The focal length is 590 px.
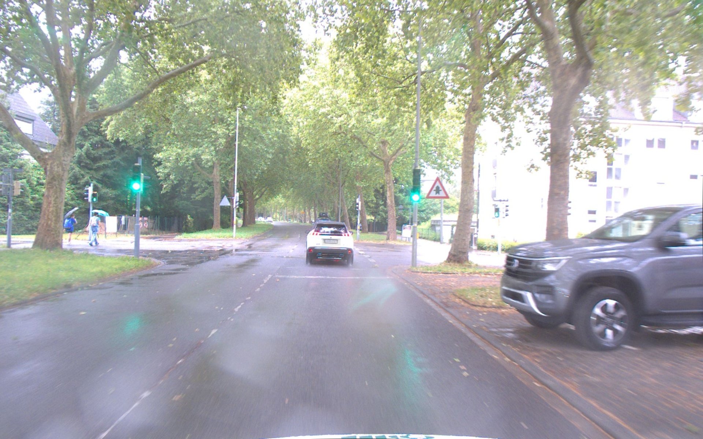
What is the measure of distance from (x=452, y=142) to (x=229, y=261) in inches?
915

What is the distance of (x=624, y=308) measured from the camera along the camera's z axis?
24.2 feet

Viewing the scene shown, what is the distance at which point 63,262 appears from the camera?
1713cm

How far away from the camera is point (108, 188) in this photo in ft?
177

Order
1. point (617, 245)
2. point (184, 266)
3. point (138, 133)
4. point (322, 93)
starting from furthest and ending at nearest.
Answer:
point (138, 133) → point (322, 93) → point (184, 266) → point (617, 245)

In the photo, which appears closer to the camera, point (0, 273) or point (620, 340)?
point (620, 340)

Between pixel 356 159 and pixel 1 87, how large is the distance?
39775 mm

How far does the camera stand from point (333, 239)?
21148 mm

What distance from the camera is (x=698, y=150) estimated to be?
158ft

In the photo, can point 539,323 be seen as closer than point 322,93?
Yes

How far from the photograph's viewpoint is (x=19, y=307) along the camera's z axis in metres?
10.3

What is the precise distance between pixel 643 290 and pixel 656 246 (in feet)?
1.88

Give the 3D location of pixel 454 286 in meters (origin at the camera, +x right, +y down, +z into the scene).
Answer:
(2.37, 1.63, 14.36)

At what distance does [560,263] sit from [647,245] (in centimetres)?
109

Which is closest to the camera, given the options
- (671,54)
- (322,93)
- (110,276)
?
(671,54)

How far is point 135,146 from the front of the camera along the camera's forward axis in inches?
2179

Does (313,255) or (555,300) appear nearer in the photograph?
(555,300)

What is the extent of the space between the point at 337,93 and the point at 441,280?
78.8ft

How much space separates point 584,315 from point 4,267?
14.0m

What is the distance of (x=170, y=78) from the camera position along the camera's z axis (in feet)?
75.6

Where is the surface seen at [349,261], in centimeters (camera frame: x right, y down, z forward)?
(-30, 157, 2129)

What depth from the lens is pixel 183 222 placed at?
2522 inches

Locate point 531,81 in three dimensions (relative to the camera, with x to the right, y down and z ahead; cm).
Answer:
(646, -479, 2199)
